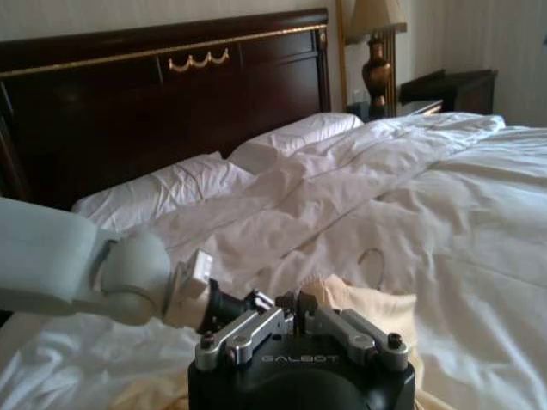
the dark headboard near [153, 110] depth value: 1.45 m
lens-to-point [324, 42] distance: 2.02 m
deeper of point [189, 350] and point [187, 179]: point [187, 179]
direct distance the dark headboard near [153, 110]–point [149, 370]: 1.17 m
